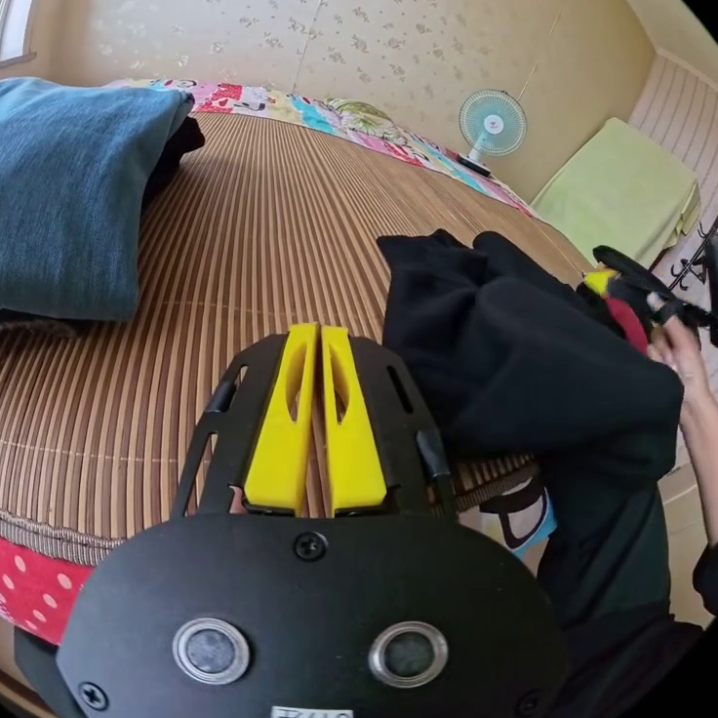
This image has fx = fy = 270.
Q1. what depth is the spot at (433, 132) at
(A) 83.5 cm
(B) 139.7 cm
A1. B

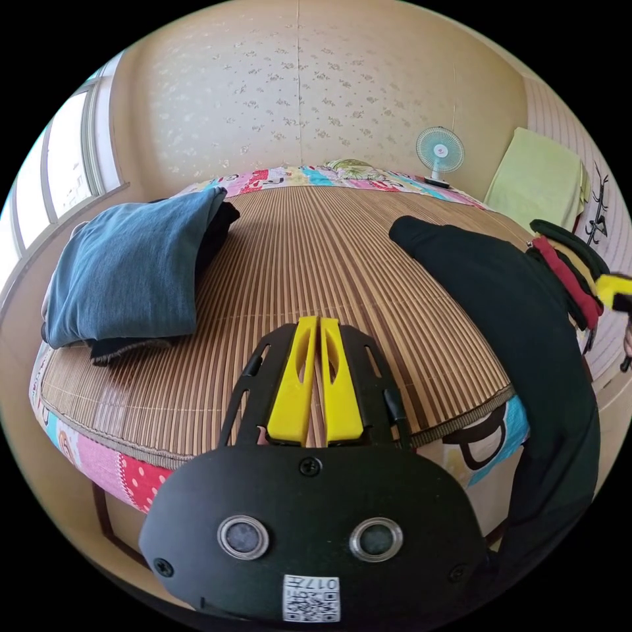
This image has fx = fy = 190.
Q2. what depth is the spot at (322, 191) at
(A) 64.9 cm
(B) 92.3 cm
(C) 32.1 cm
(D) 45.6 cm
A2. A

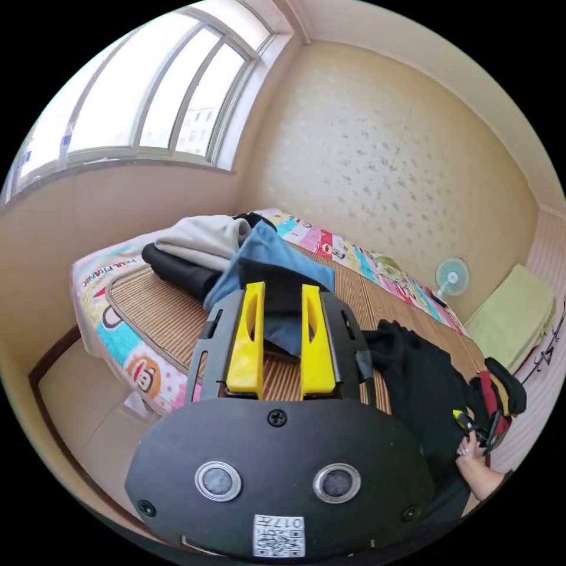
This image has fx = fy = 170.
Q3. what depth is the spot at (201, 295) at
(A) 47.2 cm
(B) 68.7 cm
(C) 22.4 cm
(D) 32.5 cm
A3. D

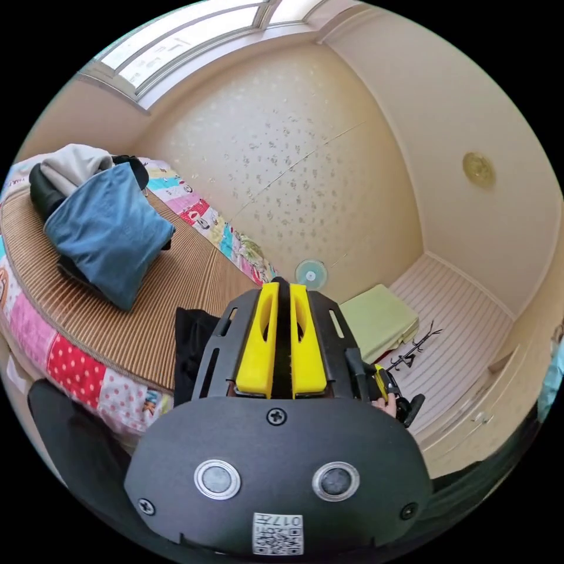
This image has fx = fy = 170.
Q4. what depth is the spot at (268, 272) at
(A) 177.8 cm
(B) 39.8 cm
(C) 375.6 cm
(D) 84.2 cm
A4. A

